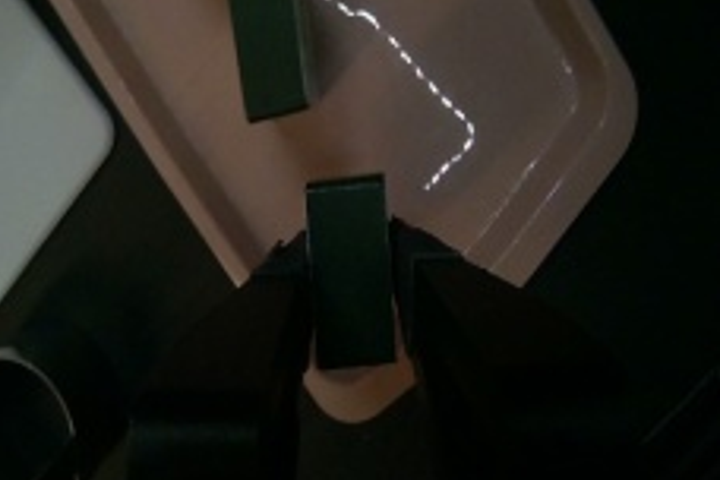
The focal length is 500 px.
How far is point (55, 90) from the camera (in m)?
0.191
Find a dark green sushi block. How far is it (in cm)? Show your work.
Location: (345, 232)
Edges: (312, 276), (391, 269)
Size in the image = √((391 - 312)² + (276 - 269)²) = 79 px
Actual size ≈ 1.9 cm
Depth = focal length · actual size / size in the image = 500 · 1.9 / 79 = 12.0 cm
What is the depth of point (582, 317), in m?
0.195
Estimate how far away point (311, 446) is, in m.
0.203
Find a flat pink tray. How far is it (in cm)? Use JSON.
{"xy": [522, 11], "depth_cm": 18.5}
